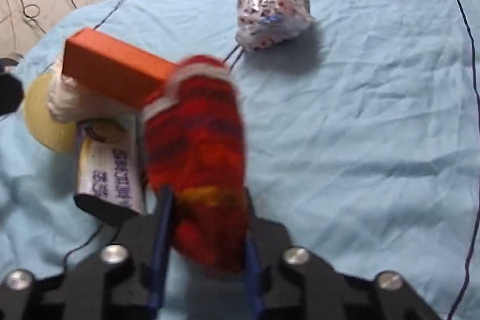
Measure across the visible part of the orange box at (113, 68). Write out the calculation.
True span ~ 3.0 cm
Endpoints: (102, 93), (125, 42)
Span in pixels = sqrt((125 - 102)**2 + (93 - 42)**2) = 56 px
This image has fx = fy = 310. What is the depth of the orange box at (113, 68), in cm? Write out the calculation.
Distance = focal length * true span / span in pixels = 310 * 3.0 / 56 = 16.6 cm
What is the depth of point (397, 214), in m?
0.110
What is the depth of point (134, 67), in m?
0.151
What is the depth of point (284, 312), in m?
0.065
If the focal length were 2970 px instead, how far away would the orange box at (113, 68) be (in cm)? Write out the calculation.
Distance = focal length * true span / span in pixels = 2970 * 3.0 / 56 = 159.1 cm
